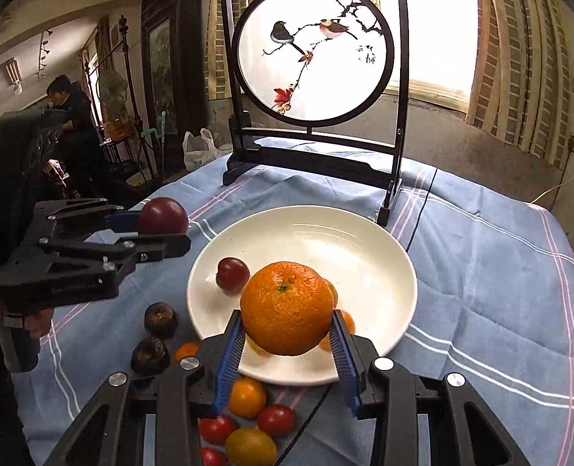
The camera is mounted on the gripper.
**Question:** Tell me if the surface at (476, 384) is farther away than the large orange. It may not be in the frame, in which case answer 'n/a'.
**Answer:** yes

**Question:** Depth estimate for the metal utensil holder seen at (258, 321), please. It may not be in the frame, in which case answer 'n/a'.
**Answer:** n/a

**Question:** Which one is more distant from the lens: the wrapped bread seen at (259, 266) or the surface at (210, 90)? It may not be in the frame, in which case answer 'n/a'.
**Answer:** n/a

